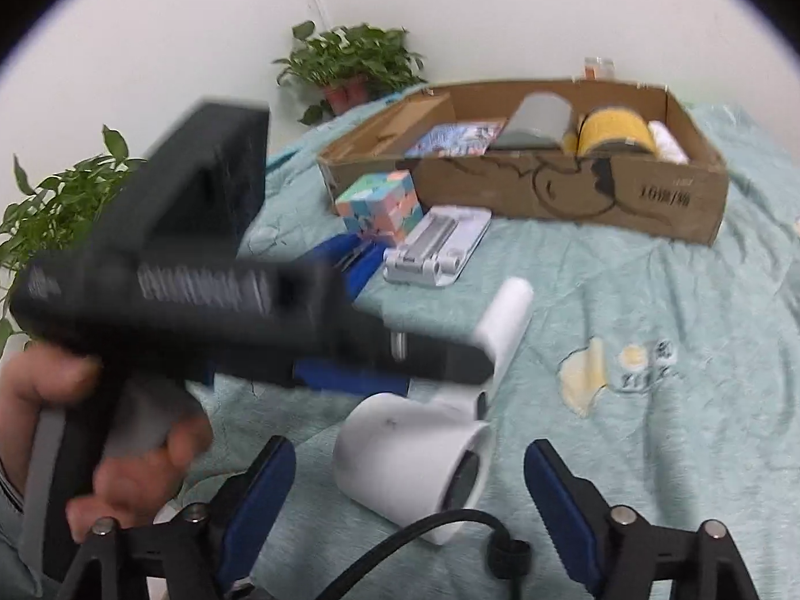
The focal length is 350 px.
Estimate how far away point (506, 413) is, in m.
0.16
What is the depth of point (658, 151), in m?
0.20
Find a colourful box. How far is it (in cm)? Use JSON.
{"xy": [378, 206], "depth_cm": 27.4}
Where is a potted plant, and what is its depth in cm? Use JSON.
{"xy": [359, 64], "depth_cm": 76.7}
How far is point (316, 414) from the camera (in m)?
0.20
